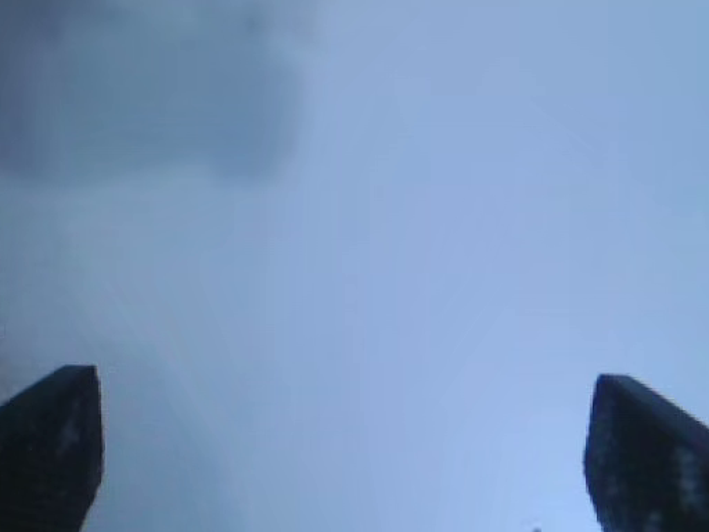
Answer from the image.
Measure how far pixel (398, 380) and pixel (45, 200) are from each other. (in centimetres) Around 15.5 cm.
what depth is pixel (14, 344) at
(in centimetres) That's 27.6 cm.
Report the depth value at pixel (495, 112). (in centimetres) Depth: 28.2 cm.
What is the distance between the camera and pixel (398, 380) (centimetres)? Roughly 28.3 cm.
